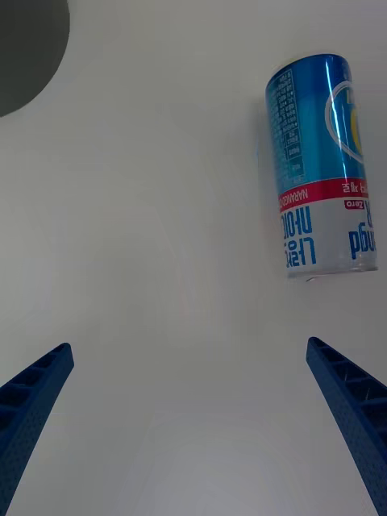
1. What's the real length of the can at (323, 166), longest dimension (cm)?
~13 cm
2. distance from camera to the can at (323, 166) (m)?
~0.18 m
